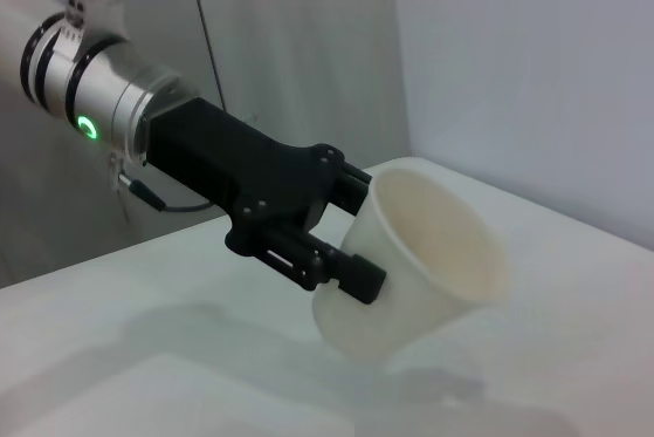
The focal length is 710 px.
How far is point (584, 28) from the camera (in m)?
0.566
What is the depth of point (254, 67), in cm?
140.0
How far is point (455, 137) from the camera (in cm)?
77.4
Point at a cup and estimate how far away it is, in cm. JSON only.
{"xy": [439, 254], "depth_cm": 40.2}
